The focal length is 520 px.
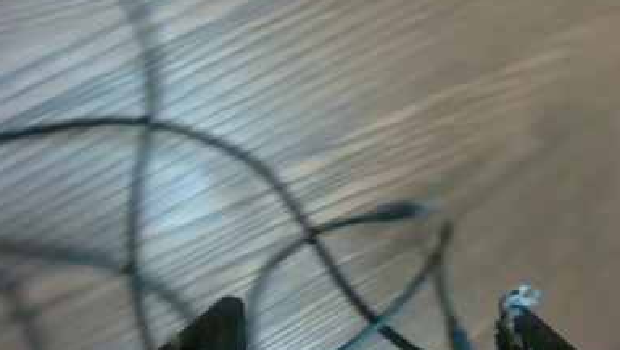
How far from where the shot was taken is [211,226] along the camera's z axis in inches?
12.46

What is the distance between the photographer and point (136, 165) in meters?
0.306

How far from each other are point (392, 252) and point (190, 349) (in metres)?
0.286

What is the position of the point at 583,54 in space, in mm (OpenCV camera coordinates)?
(237, -104, 422)

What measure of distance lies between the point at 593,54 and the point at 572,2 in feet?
0.160

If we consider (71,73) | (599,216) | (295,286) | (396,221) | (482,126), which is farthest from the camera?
(599,216)

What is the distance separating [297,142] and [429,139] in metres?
0.098

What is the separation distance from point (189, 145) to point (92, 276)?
0.085 m

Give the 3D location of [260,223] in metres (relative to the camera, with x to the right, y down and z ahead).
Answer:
(-0.029, 0.029, 0.325)

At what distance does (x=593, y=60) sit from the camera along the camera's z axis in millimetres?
425

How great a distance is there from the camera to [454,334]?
1.189ft

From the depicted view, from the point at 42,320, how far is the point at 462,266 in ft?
0.841

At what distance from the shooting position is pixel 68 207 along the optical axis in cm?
29.5

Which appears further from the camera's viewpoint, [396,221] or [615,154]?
[615,154]

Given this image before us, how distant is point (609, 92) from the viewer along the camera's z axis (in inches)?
16.86

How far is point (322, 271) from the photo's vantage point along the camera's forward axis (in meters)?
0.336

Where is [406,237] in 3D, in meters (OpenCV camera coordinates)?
(0.067, 0.043, 0.356)

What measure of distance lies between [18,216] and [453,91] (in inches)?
11.05

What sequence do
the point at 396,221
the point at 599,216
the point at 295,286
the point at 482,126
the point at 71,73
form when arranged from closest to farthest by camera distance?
the point at 71,73 < the point at 295,286 < the point at 396,221 < the point at 482,126 < the point at 599,216

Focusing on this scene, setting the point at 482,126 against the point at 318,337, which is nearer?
the point at 318,337

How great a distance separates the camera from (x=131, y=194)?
305 mm

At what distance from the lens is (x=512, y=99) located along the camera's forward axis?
39.3 cm
